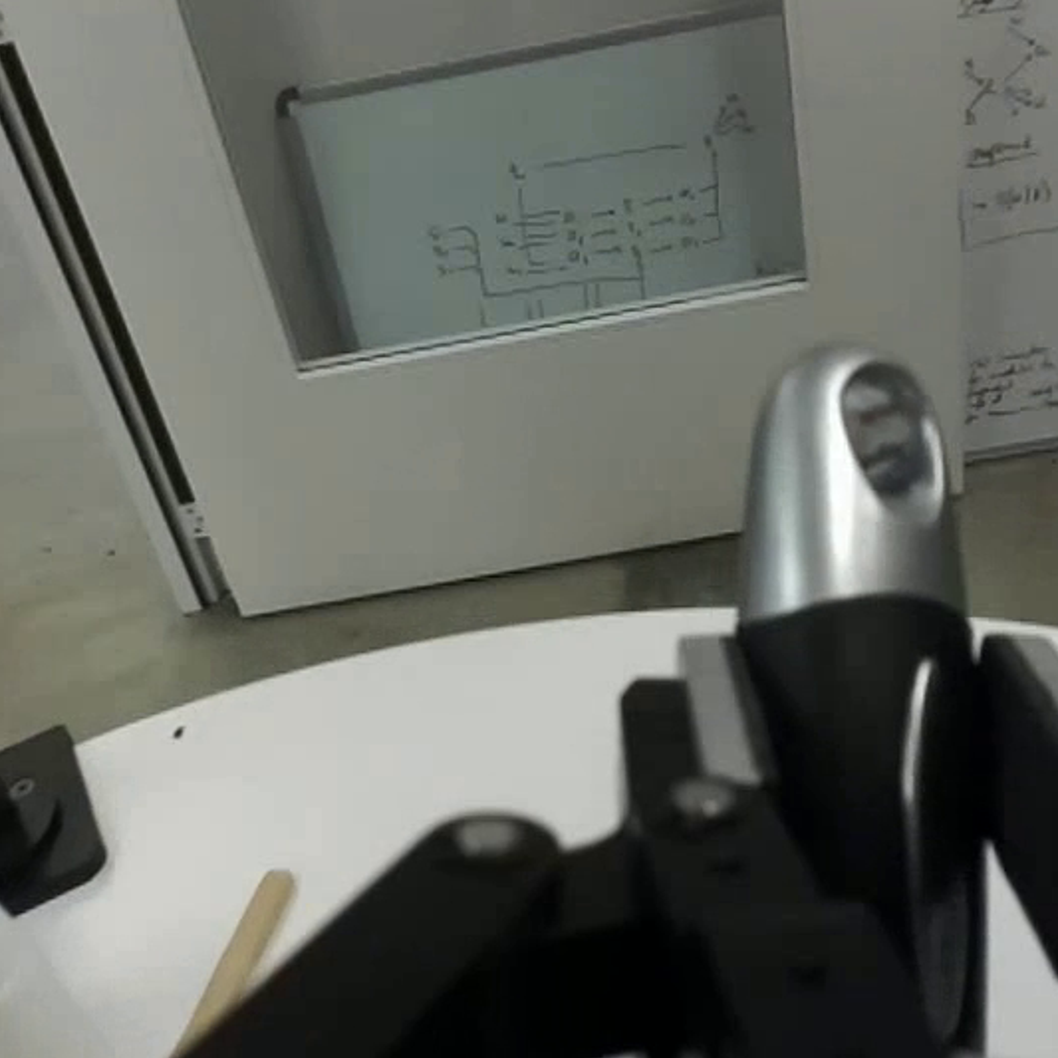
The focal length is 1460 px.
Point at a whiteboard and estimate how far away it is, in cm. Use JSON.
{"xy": [542, 185], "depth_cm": 169.6}
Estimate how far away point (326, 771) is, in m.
0.546
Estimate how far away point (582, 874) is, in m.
0.123
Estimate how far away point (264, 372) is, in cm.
168.8
